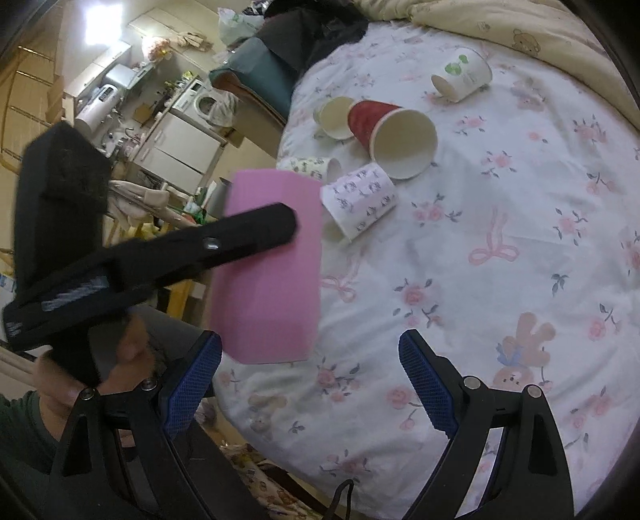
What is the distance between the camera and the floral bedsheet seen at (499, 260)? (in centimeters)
17.1 centimeters.
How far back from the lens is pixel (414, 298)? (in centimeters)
21.6 centimeters.
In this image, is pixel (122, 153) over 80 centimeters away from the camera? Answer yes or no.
Yes.
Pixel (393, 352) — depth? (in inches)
8.2 inches.
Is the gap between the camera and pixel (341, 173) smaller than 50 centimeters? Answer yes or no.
Yes.
